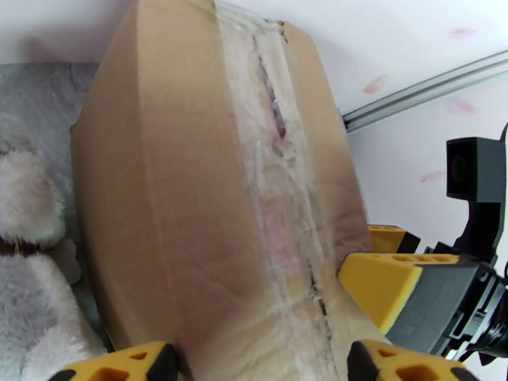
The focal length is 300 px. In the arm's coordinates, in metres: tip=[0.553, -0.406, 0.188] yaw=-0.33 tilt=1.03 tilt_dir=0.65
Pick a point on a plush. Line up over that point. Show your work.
Plush: at (33, 241)
Where the gripper would land: (250, 351)
Offset right in the image ≈ -0.077 m
Offset up in the image ≈ 0.038 m
Image right, in the arm's axes = (cos(yaw), sin(yaw)) = (cos(-0.33), sin(-0.33)) = (0.946, -0.324)
Image up, in the arm's axes = (-sin(yaw), cos(yaw)) = (0.324, 0.946)
Move = offset right · image right + offset up · image up = -0.077 · (0.946, -0.324) + 0.038 · (0.324, 0.946) = (-0.061, 0.061) m
Target = tip + move = (0.553, -0.406) + (-0.061, 0.061) = (0.492, -0.345) m
Distance to move = √((-0.061)² + 0.061²) = 0.086 m
Already lined up (within 0.02 m)? 0.086 ≥ 0.02, so no
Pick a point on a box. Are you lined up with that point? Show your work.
Box: at (219, 204)
Where the gripper would land: (250, 351)
Offset right in the image ≈ -0.016 m
Offset up in the image ≈ 0.052 m
Image right, in the arm's axes = (cos(yaw), sin(yaw)) = (cos(-0.33), sin(-0.33)) = (0.946, -0.324)
Image up, in the arm's axes = (-sin(yaw), cos(yaw)) = (0.324, 0.946)
Move = offset right · image right + offset up · image up = -0.016 · (0.946, -0.324) + 0.052 · (0.324, 0.946) = (0.002, 0.054) m
Target = tip + move = (0.553, -0.406) + (0.002, 0.054) = (0.555, -0.352) m
Distance to move = √(0.002² + 0.054²) = 0.054 m
Lined up (within 0.02 m)? 0.054 ≥ 0.02, so no
